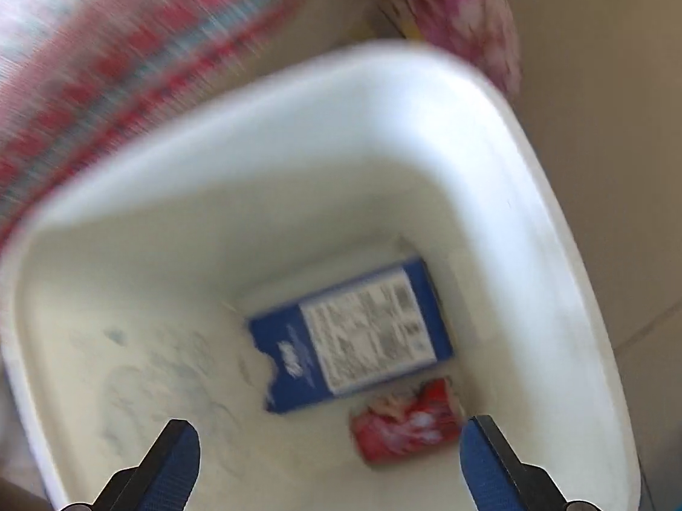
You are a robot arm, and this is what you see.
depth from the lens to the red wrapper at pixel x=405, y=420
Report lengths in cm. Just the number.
34.9
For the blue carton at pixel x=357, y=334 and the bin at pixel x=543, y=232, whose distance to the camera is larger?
blue carton
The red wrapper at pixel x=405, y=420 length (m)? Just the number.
0.089
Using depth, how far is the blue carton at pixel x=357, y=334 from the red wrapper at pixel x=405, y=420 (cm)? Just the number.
8.2
